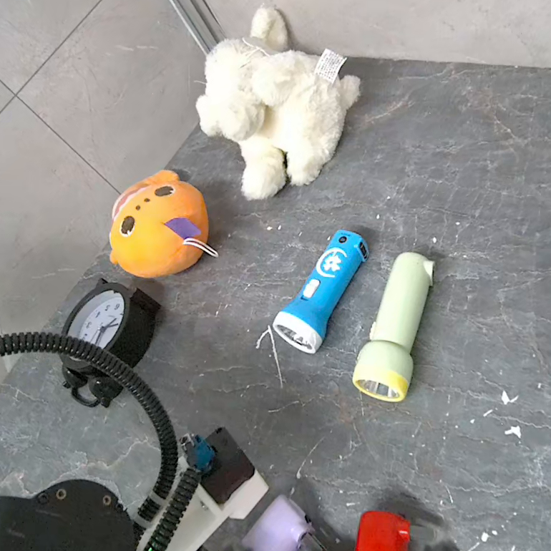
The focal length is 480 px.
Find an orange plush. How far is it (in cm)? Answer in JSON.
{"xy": [159, 230], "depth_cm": 52.0}
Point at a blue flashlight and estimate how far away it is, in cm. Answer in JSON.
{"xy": [303, 322], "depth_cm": 42.9}
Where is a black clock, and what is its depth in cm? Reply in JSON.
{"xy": [111, 319], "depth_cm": 55.4}
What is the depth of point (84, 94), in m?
0.694
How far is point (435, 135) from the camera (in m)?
0.528
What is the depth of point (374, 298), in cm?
46.1
